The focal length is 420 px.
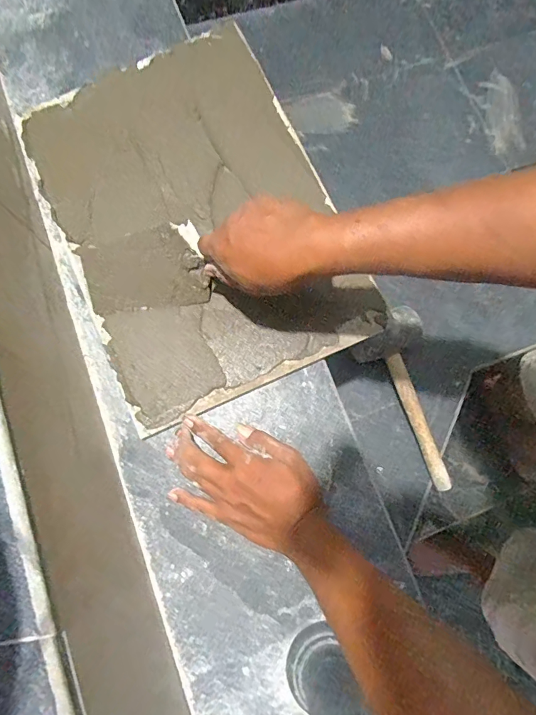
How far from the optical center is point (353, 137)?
2.739ft

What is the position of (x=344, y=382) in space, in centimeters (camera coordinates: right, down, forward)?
(13.2, 4.4, 71.6)

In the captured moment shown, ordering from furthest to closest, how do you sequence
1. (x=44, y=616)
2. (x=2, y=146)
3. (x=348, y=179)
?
(x=348, y=179), (x=2, y=146), (x=44, y=616)

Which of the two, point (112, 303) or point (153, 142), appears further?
point (153, 142)

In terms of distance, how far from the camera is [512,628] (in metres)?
0.667

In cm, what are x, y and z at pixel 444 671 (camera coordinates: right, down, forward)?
(11.3, 20.1, 26.7)

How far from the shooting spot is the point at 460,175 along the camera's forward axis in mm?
813

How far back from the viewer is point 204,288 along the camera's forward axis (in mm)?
495

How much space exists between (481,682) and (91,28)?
33.65 inches

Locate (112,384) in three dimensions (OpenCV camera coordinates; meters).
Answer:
(-0.183, 0.032, 0.491)

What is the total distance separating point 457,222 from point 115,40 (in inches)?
23.21

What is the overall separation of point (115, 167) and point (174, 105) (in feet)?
0.390

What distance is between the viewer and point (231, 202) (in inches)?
20.83

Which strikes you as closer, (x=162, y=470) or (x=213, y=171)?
(x=162, y=470)

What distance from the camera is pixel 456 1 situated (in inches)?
36.38

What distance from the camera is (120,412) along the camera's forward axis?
48.5 centimetres

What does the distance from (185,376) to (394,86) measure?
80.2cm

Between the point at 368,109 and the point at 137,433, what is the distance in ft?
2.589

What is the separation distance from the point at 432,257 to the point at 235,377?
25.4cm

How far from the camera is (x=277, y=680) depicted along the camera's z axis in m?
0.435

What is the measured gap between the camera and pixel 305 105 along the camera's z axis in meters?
0.833

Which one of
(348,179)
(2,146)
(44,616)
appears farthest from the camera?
(348,179)

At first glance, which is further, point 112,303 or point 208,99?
point 208,99
